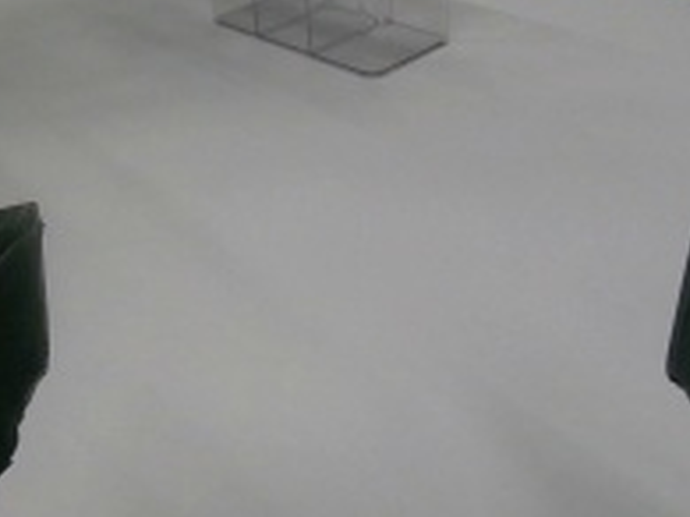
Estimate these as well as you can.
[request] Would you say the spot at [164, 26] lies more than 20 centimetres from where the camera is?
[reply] Yes
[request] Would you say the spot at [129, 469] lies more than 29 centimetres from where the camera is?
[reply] No
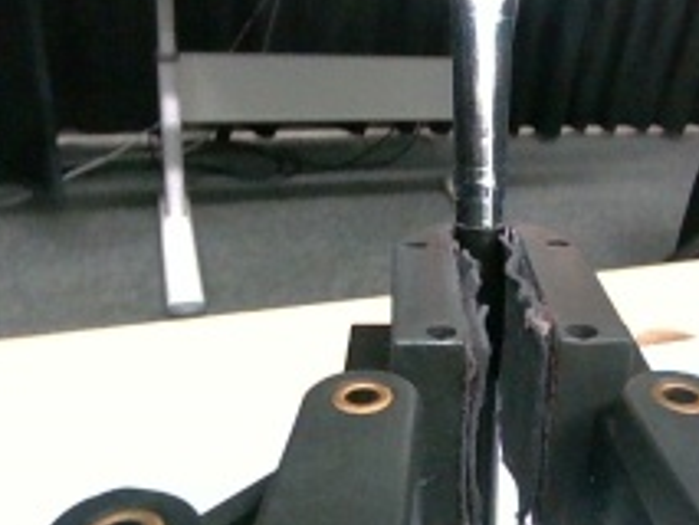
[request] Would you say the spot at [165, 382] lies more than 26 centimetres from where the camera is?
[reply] Yes
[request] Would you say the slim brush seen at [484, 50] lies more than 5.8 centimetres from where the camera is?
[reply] Yes
